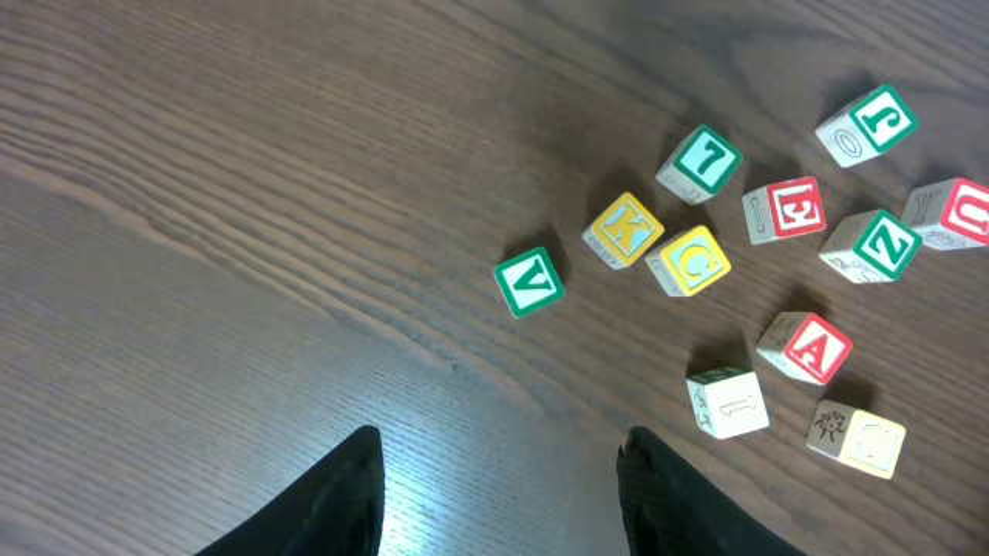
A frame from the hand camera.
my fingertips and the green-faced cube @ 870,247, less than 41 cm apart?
Yes

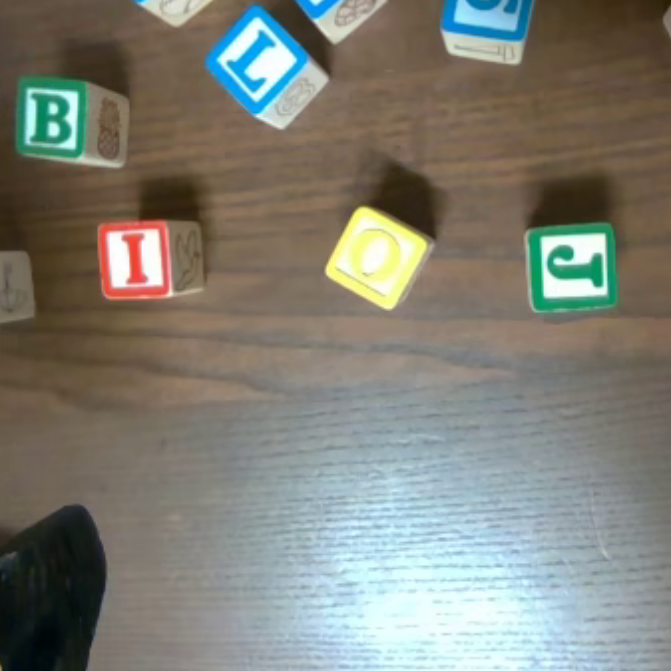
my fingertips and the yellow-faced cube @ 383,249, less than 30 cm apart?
Yes

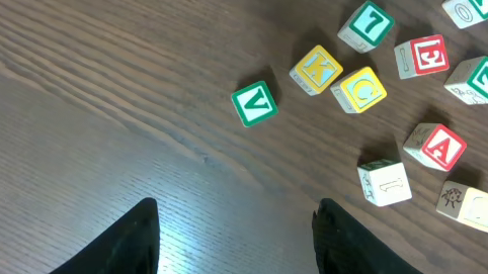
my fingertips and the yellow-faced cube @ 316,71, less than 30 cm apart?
Yes

